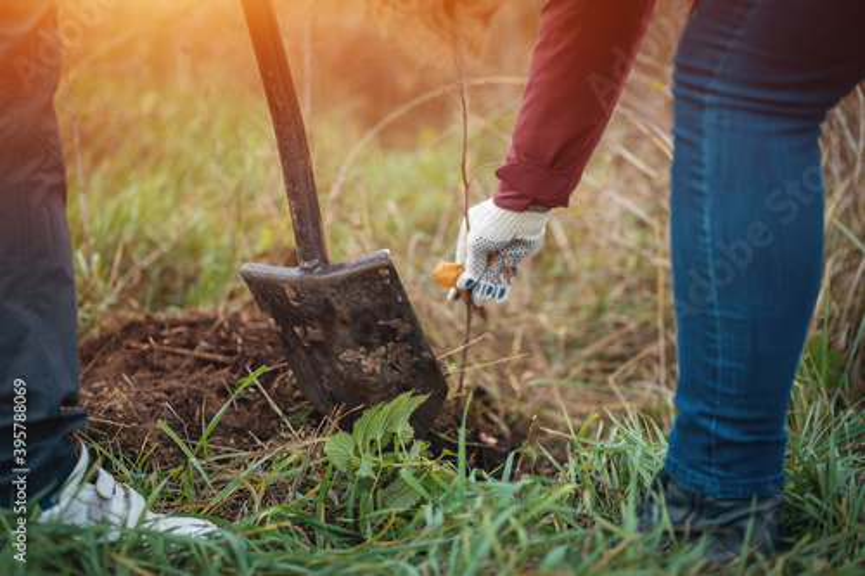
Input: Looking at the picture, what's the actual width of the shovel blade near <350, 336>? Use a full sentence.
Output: The breadth of the shovel blade near <350, 336> is about 0.19 metres.
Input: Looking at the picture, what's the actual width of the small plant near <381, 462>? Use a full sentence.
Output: The breadth of the small plant near <381, 462> is about 0.13 metres.
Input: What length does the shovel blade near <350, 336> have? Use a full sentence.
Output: A ruler laid along the shovel blade near <350, 336> would read about 0.31 metres.
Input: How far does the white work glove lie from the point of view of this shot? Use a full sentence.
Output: In camera coordinates, the white work glove has a depth of 1.27 metres.
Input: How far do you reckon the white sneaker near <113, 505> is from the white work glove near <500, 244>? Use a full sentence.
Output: distance from the white sneaker near <113, 505> to the white work glove near <500, 244> is roughly 0.57 metres
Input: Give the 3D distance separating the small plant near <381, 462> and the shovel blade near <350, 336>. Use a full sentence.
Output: The Euclidean distance from the small plant near <381, 462> to the shovel blade near <350, 336> measures 0.17 metres.
